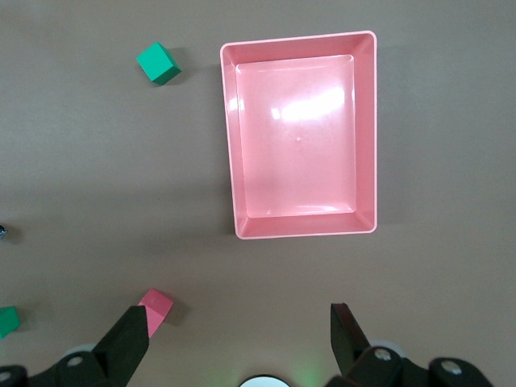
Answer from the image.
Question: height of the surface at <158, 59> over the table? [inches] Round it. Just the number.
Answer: 2

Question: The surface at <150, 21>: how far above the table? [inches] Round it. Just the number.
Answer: 0

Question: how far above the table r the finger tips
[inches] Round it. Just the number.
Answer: 18

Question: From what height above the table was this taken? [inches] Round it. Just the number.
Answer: 24

